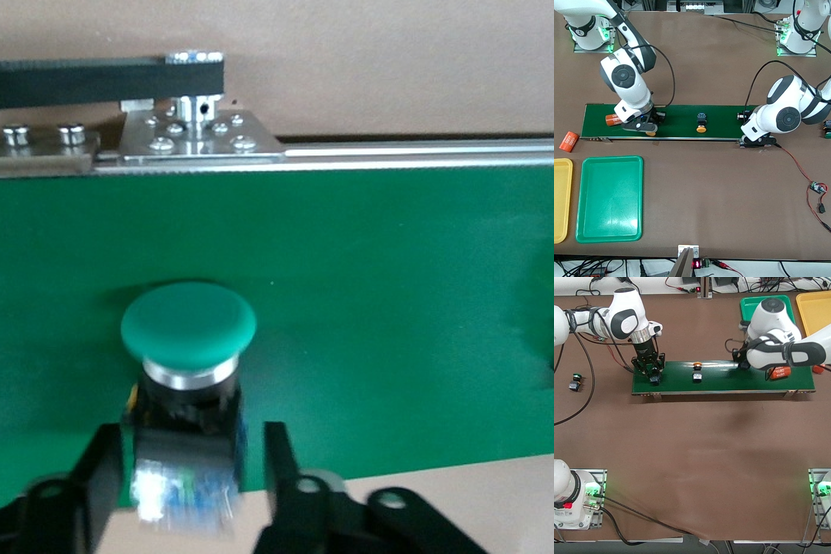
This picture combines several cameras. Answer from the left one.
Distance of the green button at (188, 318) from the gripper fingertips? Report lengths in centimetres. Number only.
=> 5.3
